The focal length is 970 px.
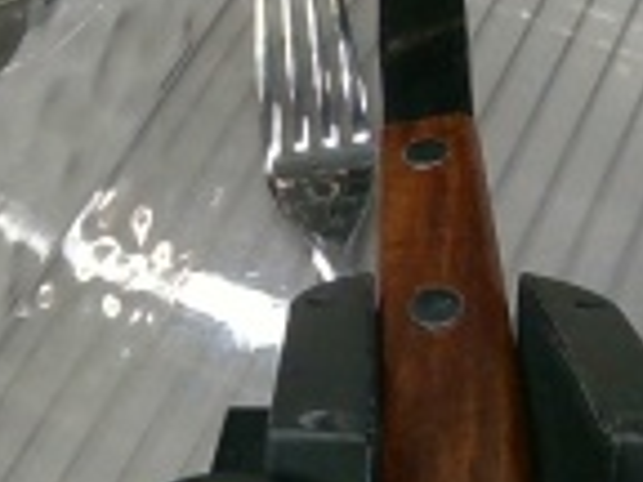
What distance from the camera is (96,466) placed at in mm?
193

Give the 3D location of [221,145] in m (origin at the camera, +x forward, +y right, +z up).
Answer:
(0.223, -0.023, 0.022)

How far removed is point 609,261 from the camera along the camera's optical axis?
205mm

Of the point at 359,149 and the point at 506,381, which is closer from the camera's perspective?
the point at 506,381

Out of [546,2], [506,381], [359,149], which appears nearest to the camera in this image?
[506,381]

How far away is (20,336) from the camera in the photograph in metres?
0.206

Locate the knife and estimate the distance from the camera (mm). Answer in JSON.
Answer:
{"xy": [444, 350], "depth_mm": 91}

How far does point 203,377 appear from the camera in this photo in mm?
199

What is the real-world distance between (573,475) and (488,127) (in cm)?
15.2

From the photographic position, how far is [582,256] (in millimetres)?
206

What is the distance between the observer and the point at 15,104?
0.231m

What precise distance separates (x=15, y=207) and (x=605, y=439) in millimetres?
174

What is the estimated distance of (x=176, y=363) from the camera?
0.201 meters

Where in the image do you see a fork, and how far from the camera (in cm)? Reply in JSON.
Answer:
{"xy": [314, 100], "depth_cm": 22.4}

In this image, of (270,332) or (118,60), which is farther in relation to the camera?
(118,60)

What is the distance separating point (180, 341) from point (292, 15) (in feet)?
0.280

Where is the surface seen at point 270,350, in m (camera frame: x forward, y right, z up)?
(0.200, -0.010, -0.023)

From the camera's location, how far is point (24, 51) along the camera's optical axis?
0.776ft

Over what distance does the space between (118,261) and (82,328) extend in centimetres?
1.7
